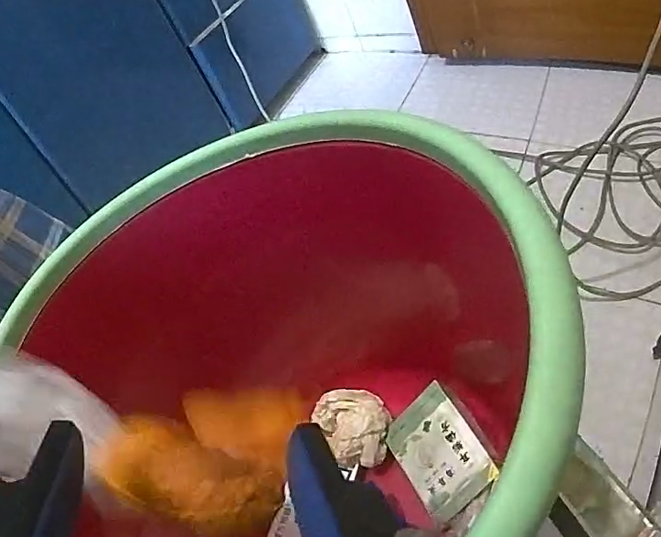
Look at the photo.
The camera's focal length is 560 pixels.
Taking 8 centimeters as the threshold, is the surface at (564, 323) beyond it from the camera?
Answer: Yes
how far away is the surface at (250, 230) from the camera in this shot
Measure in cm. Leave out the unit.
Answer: 29.2
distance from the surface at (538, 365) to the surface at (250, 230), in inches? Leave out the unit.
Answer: 7.4
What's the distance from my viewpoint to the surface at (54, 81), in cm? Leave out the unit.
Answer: 80.3
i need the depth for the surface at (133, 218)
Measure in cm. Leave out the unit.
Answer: 27.0
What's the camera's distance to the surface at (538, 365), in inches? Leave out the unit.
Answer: 5.3
